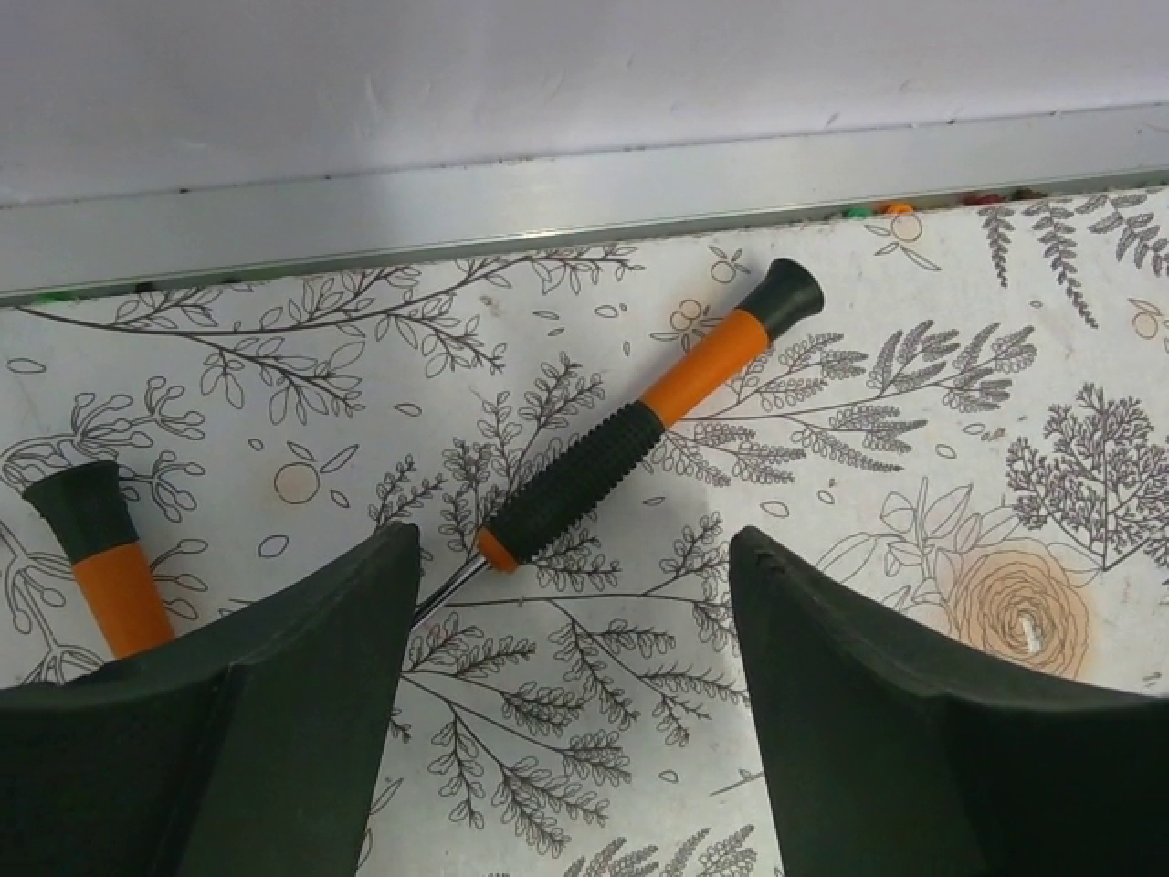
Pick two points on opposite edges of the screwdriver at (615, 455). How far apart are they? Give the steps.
Actual span ≈ 1.2 cm
Endpoints: (592, 430), (629, 471)
Span in pixels = √((629 − 592)² + (471 − 430)²) = 55 px
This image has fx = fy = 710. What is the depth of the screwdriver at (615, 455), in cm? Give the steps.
Depth = focal length × actual span ÷ span in pixels = 710 × 1.2 ÷ 55 = 15.5 cm
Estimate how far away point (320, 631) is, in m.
0.093
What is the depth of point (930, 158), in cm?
19.6
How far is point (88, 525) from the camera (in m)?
0.130
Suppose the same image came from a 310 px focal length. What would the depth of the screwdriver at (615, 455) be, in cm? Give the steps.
Depth = focal length × actual span ÷ span in pixels = 310 × 1.2 ÷ 55 = 6.8 cm
